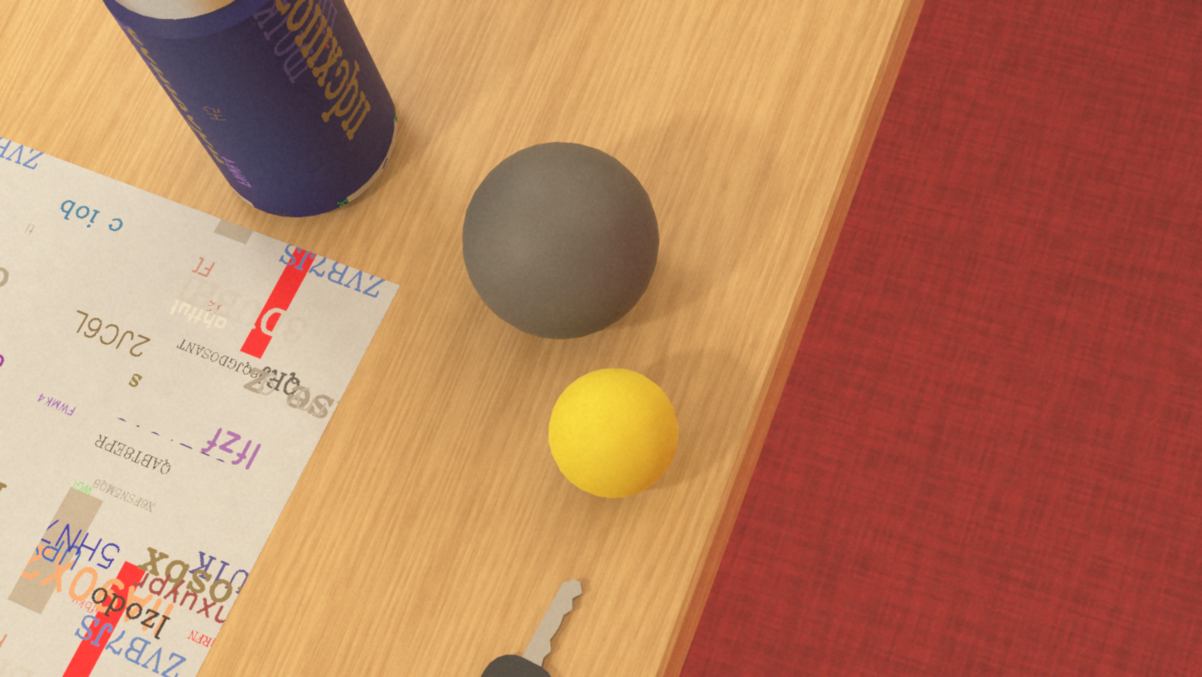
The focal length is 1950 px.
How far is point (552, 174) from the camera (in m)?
0.635
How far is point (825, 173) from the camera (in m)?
0.695
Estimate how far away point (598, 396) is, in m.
0.628
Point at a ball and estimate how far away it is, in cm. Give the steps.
Pixel: (613, 433)
Edges: (584, 375), (642, 491)
Size in the image = √((642 - 584)² + (491 - 375)²) = 130 px
True size ≈ 4.2 cm
Distance from the camera = focal length · true size / size in the image = 1950 · 4.2 / 130 = 63.0 cm
